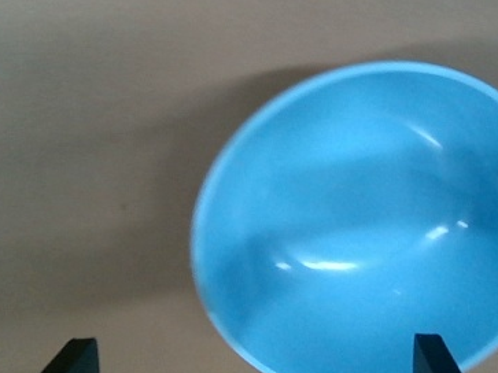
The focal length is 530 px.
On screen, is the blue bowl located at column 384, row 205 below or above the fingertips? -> Above
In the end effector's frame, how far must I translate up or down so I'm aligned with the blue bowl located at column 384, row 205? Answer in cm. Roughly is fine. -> 3 cm up
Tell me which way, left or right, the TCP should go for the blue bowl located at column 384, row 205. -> Right
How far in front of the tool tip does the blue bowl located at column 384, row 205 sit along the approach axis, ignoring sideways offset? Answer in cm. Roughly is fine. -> 7 cm
